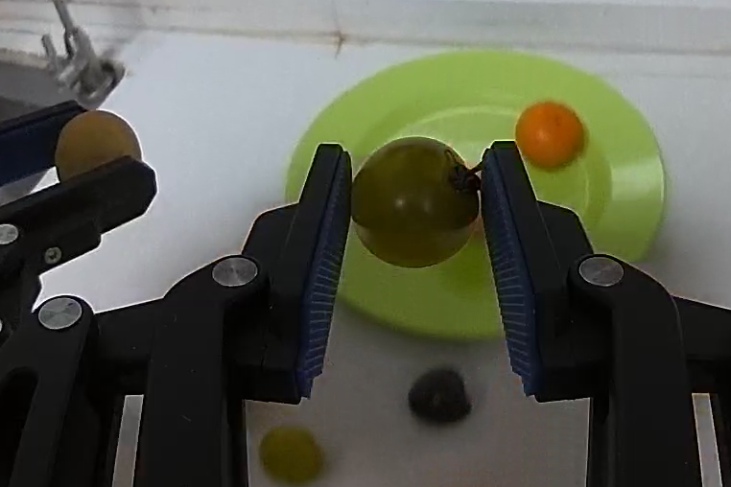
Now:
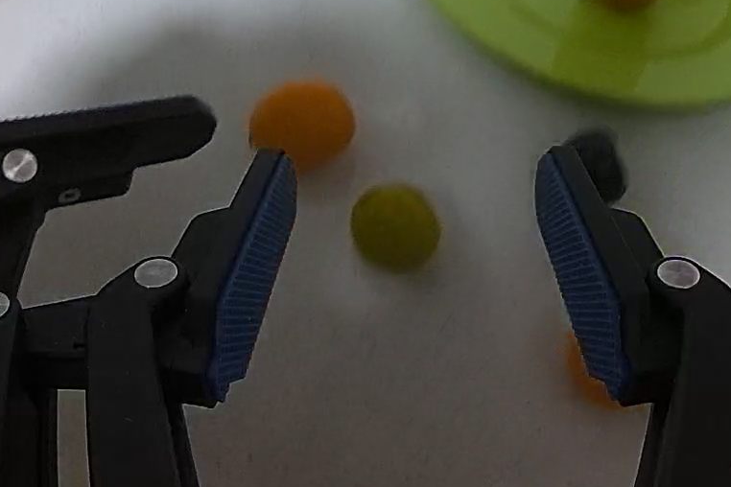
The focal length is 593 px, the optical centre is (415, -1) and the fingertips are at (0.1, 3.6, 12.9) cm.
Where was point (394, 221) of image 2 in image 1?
[287, 453]
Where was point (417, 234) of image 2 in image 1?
[304, 461]
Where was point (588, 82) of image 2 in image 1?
[437, 327]
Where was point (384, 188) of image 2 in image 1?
[278, 429]
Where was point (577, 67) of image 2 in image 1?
[426, 313]
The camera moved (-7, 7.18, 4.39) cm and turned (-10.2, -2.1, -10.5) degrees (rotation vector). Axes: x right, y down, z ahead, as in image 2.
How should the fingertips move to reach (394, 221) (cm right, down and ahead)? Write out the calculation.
In image 1: (287, 453)
Lens distortion: too large to triangulate
Depth ~ 17.2 cm
Right of the camera ~ -0.6 cm
Down from the camera ~ 6.8 cm
Offset = (right, down, depth) - fingertips = (-0.6, 6.8, 17.2) - (0.1, 3.6, 12.9) = (-0.7, 3.2, 4.3) cm
Between the fingers? no
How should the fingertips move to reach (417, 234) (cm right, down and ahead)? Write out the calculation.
In image 1: (304, 461)
Lens distortion: too large to triangulate
Depth ~ 17.2 cm
Right of the camera ~ 0.1 cm
Down from the camera ~ 7.2 cm
Offset = (right, down, depth) - fingertips = (0.1, 7.2, 17.2) - (0.1, 3.6, 12.9) = (0.0, 3.6, 4.3) cm
Between the fingers? no
